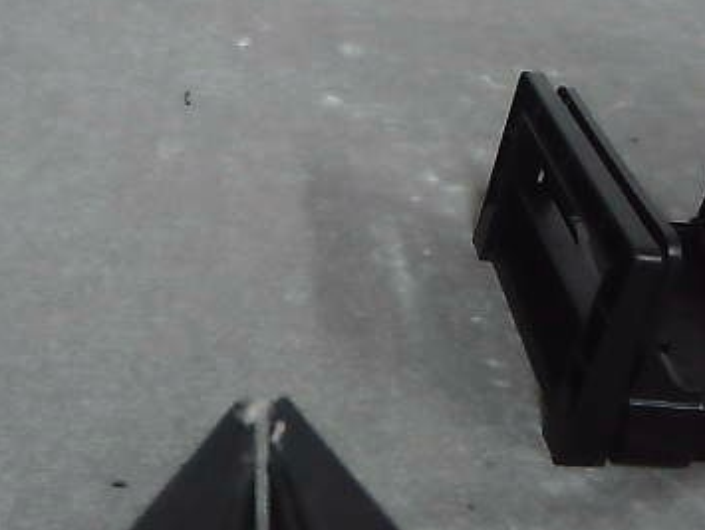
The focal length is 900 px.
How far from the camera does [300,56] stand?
1.700 feet

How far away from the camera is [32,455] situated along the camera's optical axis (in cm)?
25.8

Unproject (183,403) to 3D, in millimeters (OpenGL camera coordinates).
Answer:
(-53, -44, -284)

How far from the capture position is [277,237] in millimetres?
365

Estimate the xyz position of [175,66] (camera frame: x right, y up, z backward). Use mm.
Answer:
(-97, 109, -483)

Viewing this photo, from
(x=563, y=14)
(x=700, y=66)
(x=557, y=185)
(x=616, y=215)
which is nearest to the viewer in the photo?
(x=616, y=215)

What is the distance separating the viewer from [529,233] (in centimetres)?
33.5

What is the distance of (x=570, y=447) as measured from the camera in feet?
0.939

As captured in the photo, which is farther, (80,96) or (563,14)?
(563,14)

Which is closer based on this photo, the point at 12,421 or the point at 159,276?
the point at 12,421

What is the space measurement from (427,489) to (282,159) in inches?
7.59

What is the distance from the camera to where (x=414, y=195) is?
0.408 metres

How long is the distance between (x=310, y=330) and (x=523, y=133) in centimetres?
10.6

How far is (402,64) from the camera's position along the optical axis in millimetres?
527

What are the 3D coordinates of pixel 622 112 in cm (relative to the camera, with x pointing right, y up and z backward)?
(14.8, 8.5, -51.2)

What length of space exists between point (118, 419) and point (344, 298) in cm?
10.2

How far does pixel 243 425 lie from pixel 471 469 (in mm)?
181

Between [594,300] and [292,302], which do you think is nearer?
[594,300]

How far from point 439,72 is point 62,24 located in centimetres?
22.2

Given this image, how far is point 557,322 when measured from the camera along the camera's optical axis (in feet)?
0.999

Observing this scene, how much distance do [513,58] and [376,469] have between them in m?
0.351

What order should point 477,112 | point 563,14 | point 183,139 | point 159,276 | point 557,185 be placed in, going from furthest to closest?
point 563,14 > point 477,112 > point 183,139 > point 159,276 > point 557,185

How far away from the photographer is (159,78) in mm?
469
